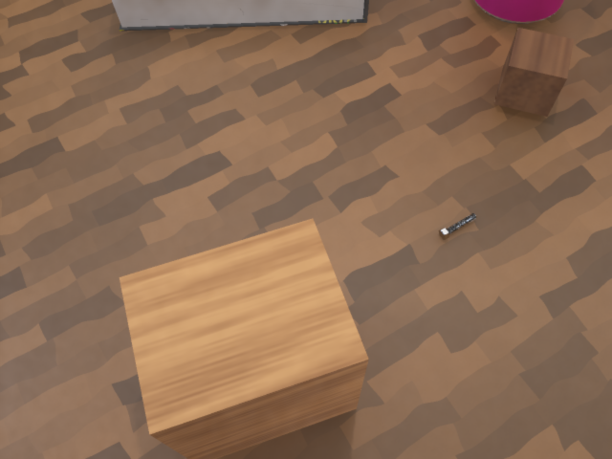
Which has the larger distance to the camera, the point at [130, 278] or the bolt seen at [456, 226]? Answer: It's the bolt seen at [456, 226].
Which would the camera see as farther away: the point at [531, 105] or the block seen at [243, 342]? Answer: The point at [531, 105], I'd say.
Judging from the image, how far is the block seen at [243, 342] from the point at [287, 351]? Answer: I'd say 1.3 centimetres.
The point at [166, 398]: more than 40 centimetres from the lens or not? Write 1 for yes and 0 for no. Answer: 0
